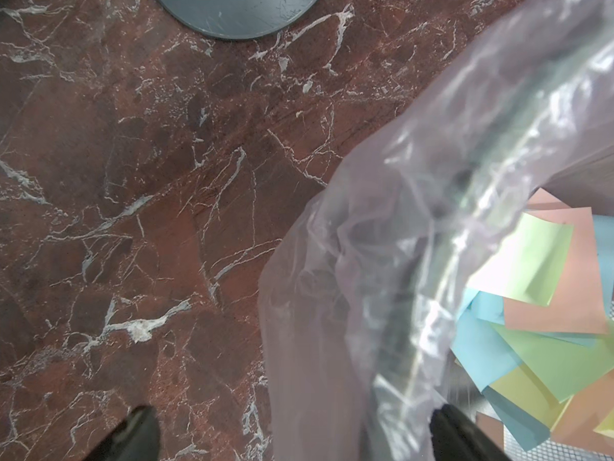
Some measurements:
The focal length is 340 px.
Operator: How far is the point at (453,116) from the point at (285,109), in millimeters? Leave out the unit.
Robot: 288
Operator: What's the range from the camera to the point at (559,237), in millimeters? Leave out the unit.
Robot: 225
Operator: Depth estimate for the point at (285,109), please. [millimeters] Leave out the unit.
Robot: 333
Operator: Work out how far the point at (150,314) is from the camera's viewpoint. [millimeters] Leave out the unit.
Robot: 332
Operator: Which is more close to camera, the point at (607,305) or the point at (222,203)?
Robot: point at (607,305)
